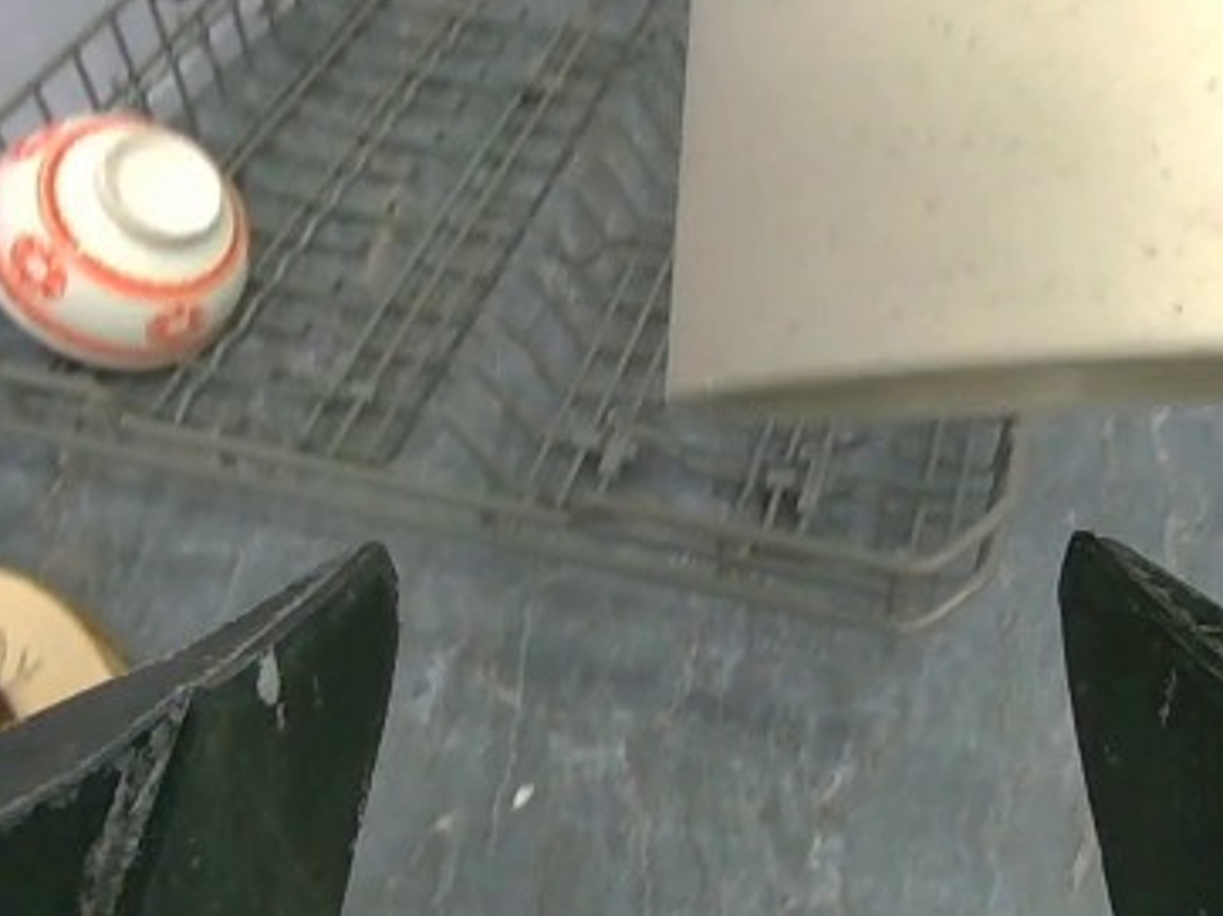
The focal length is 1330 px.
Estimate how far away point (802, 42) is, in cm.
10.5
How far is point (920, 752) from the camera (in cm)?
46.9
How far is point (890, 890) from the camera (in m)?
0.435
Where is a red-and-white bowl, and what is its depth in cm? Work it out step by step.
Location: (109, 234)
Edges: (16, 145), (208, 336)
Apparent size = sqrt((208 - 16)**2 + (336 - 145)**2) = 271 px
Physical size ~ 10.4 cm
Depth = focal length * physical size / apparent size = 1330 * 10.4 / 271 = 51.0 cm
